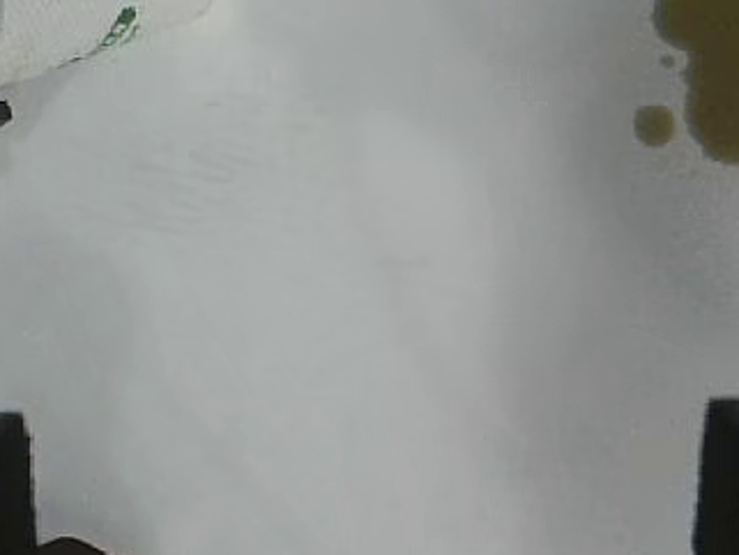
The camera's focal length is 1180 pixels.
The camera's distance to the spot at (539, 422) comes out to 36 cm.
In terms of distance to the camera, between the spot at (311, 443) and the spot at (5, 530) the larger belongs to the spot at (311, 443).
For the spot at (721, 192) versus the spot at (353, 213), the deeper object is the spot at (353, 213).
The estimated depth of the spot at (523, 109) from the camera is 35 cm.
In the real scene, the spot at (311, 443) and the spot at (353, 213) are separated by 9 cm, point to point.
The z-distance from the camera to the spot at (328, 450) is 42 cm.
